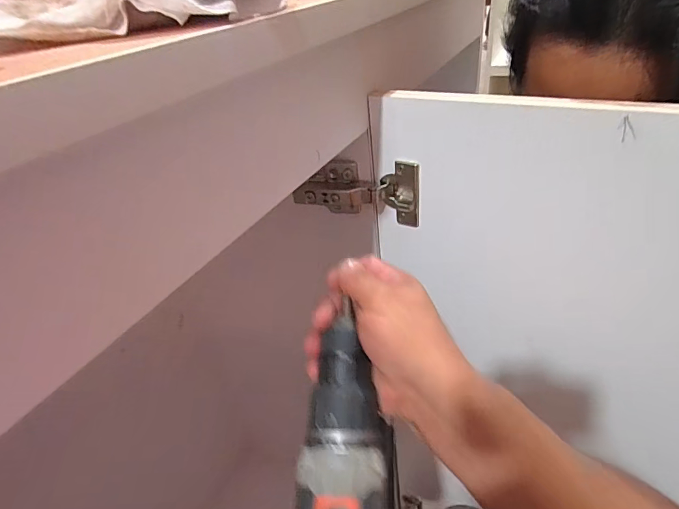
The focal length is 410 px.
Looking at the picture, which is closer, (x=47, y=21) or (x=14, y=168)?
(x=14, y=168)

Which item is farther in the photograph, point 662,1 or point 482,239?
point 482,239

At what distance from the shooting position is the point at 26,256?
0.159 m

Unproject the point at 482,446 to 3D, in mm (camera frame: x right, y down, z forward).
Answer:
(87, 117, 243)

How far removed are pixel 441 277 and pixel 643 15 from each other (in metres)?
0.365

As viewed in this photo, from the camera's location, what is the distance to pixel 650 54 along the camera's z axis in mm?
260

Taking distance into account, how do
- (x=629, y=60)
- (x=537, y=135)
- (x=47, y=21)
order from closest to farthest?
1. (x=47, y=21)
2. (x=629, y=60)
3. (x=537, y=135)

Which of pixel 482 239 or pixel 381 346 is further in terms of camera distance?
pixel 482 239

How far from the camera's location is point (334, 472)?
0.242m

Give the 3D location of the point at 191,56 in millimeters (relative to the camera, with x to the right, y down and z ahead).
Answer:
(-55, -74, 154)

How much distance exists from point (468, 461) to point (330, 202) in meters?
0.231

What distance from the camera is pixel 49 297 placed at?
0.194 metres

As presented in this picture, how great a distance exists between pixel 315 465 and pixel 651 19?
35.5cm

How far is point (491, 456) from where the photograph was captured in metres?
0.241

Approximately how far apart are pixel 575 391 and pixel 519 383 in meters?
0.052

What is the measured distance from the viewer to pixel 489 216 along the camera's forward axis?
19.98 inches

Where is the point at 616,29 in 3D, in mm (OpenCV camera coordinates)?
(188, -152, 264)

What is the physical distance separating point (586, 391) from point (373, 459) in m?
0.246

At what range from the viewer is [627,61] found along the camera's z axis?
26.7 cm

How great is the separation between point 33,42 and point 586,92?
12.91 inches

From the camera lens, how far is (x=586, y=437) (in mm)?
374

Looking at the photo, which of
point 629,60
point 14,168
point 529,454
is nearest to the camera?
point 14,168

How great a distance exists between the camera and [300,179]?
0.898 ft
